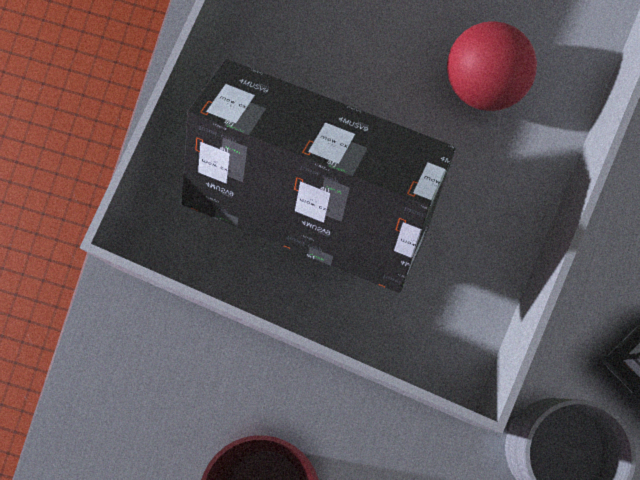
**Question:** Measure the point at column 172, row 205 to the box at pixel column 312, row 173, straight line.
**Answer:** I get 18.5 centimetres.

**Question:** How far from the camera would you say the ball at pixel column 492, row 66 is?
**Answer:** It's 77.4 centimetres away.

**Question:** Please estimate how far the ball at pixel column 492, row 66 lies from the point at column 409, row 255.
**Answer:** It's about 16.9 centimetres.

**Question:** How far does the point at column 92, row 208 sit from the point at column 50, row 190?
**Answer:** That's roughly 6.3 centimetres.

